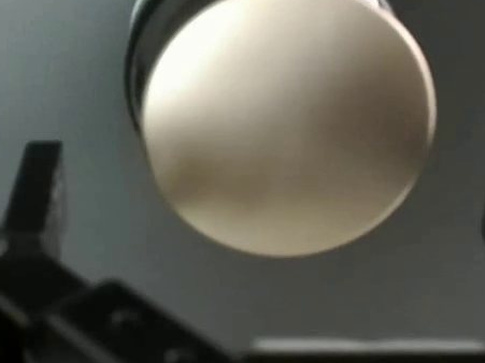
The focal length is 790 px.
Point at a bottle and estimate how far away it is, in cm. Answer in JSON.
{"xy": [285, 118], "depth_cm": 15.7}
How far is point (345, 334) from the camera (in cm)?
29.9
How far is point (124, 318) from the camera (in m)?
0.09
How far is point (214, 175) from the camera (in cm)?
16.1
